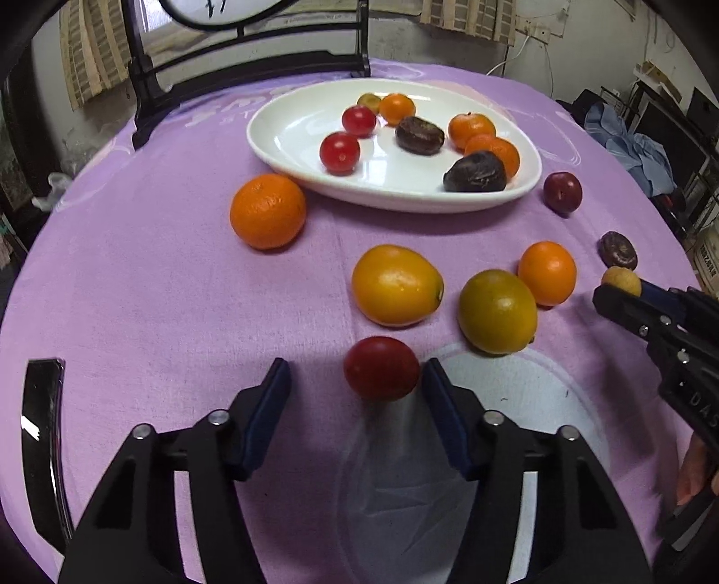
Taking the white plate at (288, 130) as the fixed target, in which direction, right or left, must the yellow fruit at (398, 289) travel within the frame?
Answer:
left
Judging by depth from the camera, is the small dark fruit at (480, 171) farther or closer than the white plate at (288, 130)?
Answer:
closer
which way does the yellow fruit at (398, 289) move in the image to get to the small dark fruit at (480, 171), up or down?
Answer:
up
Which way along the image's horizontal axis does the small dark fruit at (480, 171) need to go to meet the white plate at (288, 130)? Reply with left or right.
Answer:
left
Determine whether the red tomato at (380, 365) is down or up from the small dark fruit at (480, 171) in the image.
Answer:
down
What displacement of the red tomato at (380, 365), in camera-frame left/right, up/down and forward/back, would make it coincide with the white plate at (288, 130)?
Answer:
left by 7.2 cm, up by 18.0 cm, forward by 11.8 cm
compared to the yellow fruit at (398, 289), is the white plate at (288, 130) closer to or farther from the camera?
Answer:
farther
